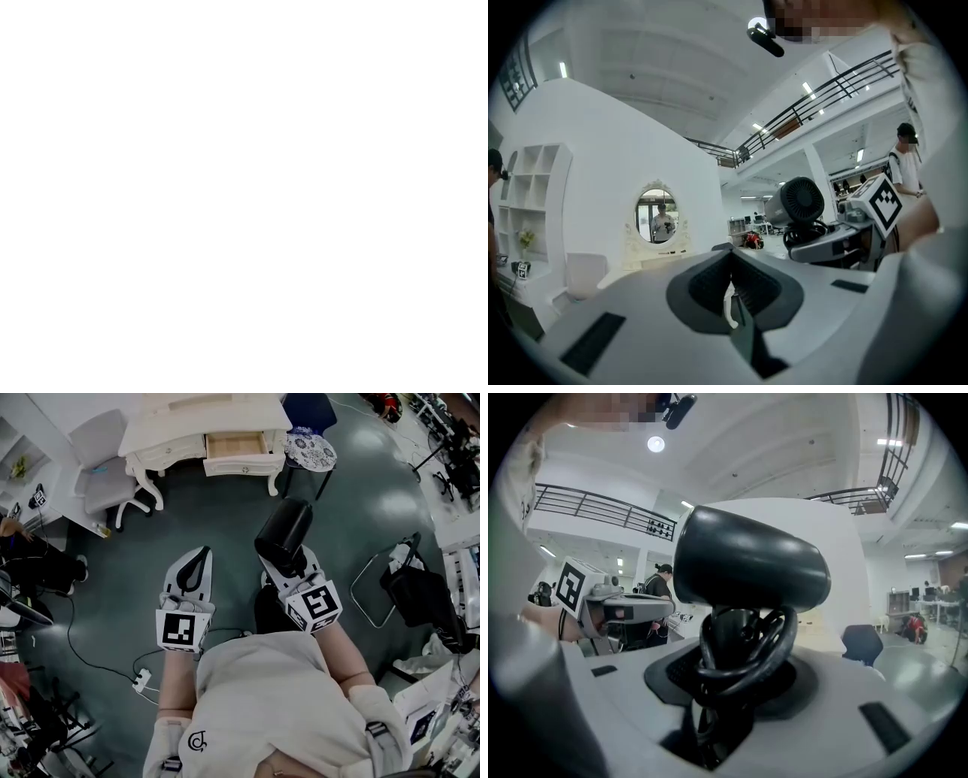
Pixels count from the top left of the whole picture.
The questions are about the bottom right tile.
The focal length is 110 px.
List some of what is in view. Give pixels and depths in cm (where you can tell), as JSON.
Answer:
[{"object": "black cord", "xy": [748, 668]}, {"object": "hair dryer", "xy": [751, 565], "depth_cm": 7.8}]

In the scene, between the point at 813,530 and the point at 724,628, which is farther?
the point at 813,530

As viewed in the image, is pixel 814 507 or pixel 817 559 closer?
pixel 817 559

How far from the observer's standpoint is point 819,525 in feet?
3.096

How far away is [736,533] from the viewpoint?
76 millimetres

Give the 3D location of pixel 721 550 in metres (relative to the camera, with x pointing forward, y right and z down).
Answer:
(0.073, -0.005, -0.021)

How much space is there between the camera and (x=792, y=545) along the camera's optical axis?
8.6cm

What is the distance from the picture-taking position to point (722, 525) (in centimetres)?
7.4

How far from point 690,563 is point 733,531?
0.121 feet

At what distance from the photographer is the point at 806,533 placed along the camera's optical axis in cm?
102.4

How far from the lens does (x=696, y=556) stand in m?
0.071

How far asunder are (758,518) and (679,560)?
1581mm

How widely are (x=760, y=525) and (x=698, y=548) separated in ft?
0.172

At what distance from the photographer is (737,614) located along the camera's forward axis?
85 millimetres

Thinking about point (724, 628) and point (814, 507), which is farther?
point (814, 507)

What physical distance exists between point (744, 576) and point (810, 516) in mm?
1487

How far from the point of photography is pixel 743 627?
8.3cm

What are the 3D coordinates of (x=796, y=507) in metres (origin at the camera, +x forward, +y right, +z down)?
(1.093, 0.816, -0.889)
